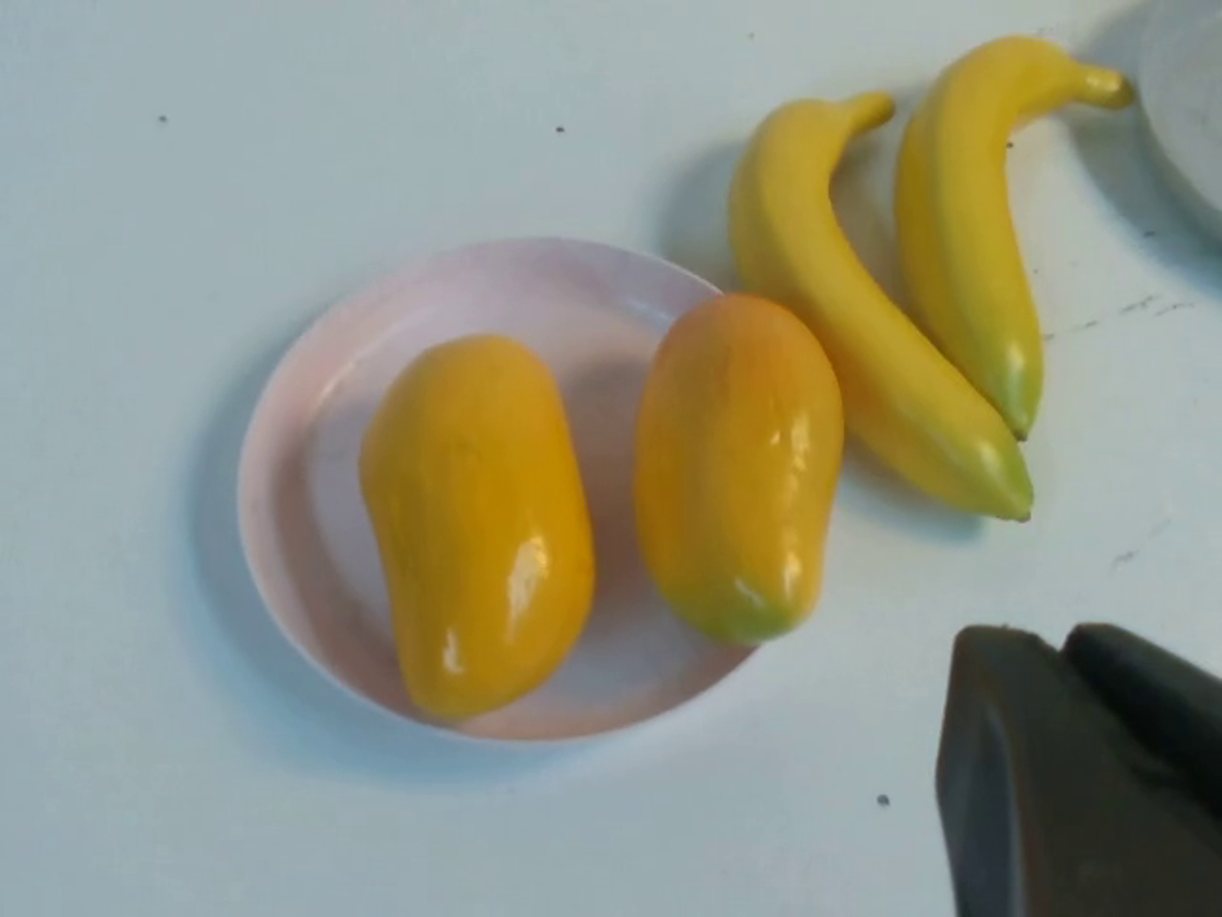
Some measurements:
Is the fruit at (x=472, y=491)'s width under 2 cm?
No.
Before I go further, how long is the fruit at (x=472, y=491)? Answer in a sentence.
It measures roughly 10.6 cm.
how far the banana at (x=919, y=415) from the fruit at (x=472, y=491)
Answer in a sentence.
I'd say 14.0 cm.
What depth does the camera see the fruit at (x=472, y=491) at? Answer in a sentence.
The depth is 31.4 cm.
